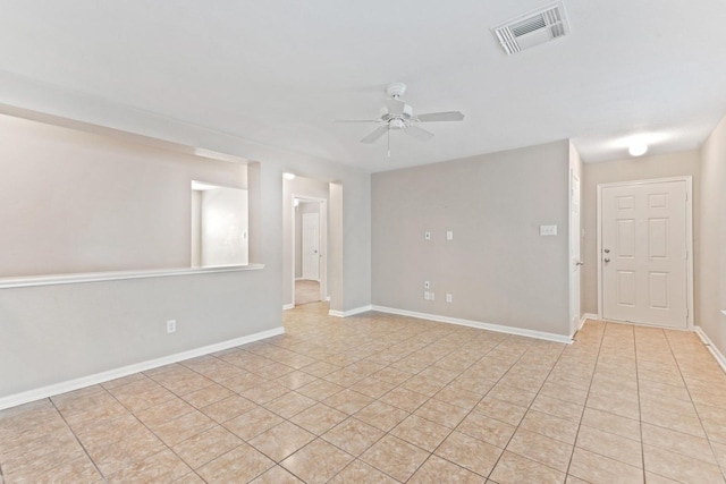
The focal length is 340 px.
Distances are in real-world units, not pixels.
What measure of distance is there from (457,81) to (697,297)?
4.54m

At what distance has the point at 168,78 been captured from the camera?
2523 mm

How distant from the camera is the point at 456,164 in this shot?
4.93 meters

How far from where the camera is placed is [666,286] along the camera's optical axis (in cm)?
463

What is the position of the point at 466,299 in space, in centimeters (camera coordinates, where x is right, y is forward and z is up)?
(147, 484, -82)

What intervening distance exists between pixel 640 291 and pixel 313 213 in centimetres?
741

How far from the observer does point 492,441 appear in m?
2.07

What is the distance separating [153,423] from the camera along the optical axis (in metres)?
2.28

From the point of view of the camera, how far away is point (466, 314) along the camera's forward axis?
4.84 m

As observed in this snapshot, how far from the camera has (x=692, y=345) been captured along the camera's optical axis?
3.91m

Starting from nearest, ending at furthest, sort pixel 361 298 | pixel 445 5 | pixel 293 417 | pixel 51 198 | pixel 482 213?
pixel 445 5 < pixel 293 417 < pixel 51 198 < pixel 482 213 < pixel 361 298

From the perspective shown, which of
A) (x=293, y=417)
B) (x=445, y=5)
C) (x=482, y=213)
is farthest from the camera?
(x=482, y=213)

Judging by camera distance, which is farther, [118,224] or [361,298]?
[361,298]

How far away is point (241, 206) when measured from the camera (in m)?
6.31

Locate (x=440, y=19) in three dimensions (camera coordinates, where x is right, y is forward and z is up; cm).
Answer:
(42, 185, 121)

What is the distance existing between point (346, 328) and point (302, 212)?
19.4ft

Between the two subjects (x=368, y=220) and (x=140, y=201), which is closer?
(x=140, y=201)

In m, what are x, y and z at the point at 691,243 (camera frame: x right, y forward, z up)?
(4.30, 4.46, -0.01)

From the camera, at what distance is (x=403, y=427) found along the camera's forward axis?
2.21 metres

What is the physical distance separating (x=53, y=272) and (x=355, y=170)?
159 inches

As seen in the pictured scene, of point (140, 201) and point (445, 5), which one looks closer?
point (445, 5)

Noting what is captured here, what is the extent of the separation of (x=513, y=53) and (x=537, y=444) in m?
2.42

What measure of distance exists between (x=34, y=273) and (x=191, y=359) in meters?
1.89
